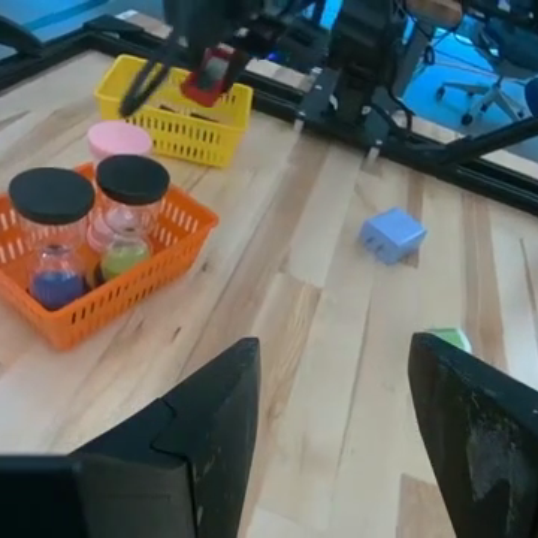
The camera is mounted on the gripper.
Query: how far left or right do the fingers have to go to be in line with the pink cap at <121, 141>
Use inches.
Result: Left 5.2in
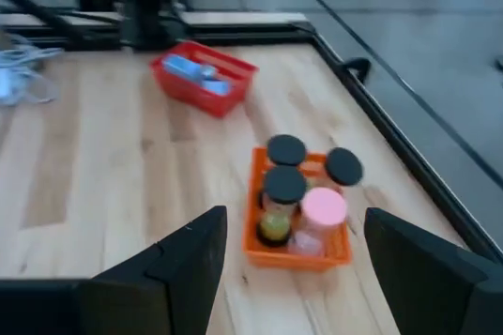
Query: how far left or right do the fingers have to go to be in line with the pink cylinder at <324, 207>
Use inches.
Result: Right 1.7in
